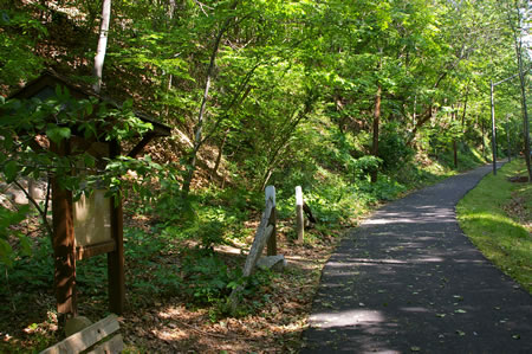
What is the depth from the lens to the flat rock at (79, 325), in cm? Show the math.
Edges: (65, 334), (91, 321)
Real span across the line of sight ≈ 24.7 cm
Apparent span = sqrt((91 - 65)^2 + (334 - 321)^2) = 29 px
Focal length ≈ 410 px
Distance = focal length * real span / apparent span = 410 * 24.7 / 29 = 349.2 cm
